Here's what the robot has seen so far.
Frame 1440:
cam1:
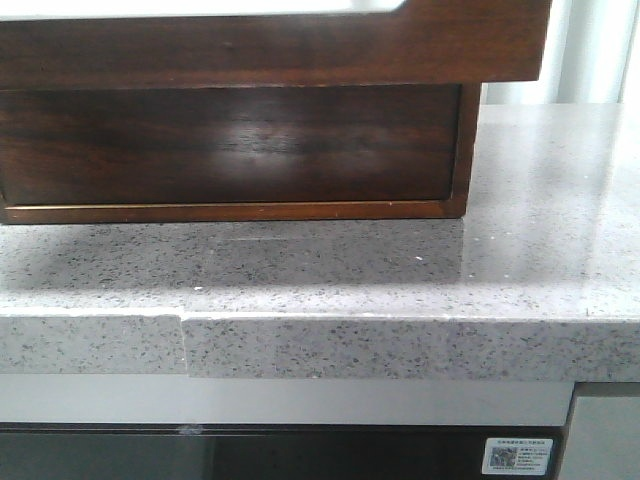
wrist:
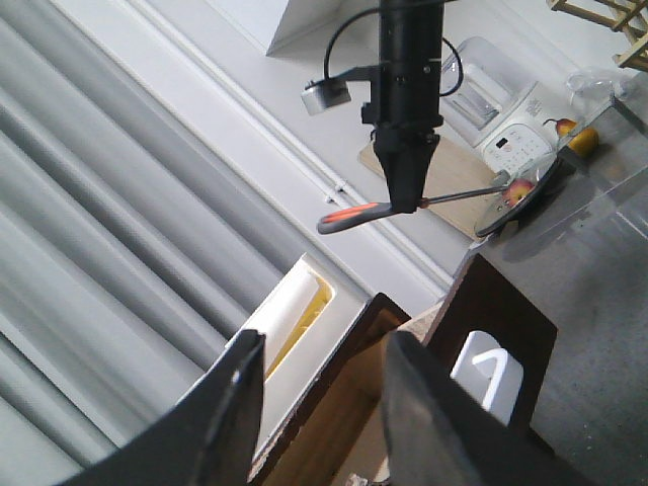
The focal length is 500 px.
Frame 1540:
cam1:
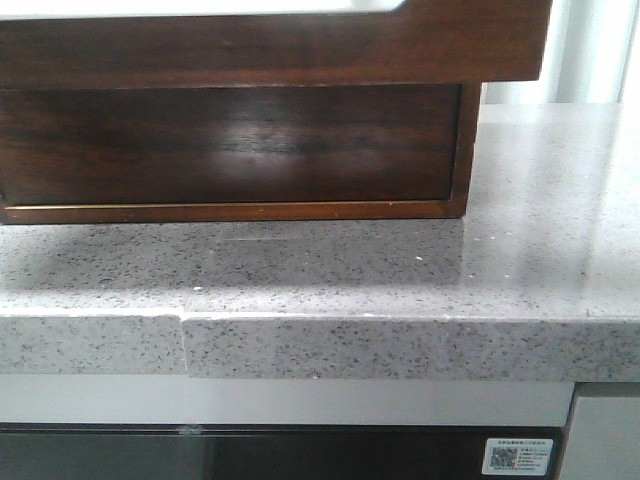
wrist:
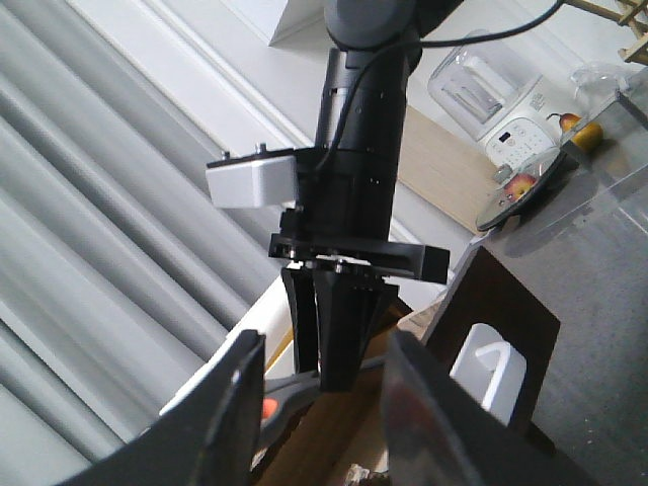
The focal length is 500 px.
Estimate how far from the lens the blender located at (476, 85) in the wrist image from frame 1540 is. Maybe 1.36 meters.
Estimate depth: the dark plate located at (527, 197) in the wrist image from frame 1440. 1.07 meters.
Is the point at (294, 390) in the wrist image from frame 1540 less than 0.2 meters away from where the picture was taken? nope
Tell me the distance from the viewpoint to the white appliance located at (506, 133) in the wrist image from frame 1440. It's roughly 1.30 meters from the lens.
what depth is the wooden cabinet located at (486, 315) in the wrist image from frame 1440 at The depth is 0.33 meters.
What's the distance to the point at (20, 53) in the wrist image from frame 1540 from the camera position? Estimated at 1.10 meters.
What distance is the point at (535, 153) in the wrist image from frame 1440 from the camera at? Depth: 1.27 meters.
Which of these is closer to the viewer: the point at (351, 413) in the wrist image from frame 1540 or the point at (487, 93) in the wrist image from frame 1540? The point at (351, 413) in the wrist image from frame 1540 is nearer the lens.
